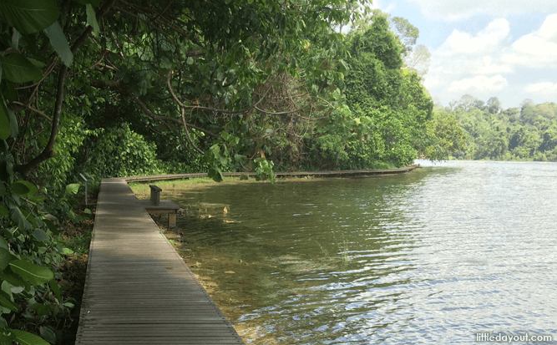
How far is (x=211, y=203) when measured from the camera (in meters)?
20.0

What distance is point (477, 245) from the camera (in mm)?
12957

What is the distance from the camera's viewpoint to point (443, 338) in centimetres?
647

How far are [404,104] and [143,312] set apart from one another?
44987 millimetres

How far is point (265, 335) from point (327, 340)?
0.77m

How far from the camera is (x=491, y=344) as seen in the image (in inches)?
252

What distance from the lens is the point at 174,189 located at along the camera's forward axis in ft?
81.7

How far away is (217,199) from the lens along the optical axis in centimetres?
2156

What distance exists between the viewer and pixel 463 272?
32.6 ft

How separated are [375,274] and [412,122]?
36004mm

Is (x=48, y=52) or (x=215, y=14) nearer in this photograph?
(x=48, y=52)

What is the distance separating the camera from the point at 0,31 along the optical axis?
1.55 metres

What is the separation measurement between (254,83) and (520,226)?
11.7m

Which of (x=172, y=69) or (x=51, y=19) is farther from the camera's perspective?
(x=172, y=69)

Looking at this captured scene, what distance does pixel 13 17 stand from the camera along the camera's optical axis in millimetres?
1041

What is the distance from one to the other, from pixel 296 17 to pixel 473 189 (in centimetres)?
2544

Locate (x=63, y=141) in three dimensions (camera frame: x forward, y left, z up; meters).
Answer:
(8.69, 3.60, 0.52)

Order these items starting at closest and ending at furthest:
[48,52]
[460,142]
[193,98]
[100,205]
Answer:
[48,52] < [193,98] < [100,205] < [460,142]

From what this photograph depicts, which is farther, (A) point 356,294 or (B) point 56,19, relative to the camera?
(A) point 356,294

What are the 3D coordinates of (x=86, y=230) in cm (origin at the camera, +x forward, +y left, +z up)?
(1188, 441, -134)

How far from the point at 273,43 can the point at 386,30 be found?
38.3 m

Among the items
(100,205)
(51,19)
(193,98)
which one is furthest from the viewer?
(100,205)

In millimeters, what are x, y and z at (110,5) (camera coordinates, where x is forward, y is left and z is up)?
(3210, 1041, 1036)
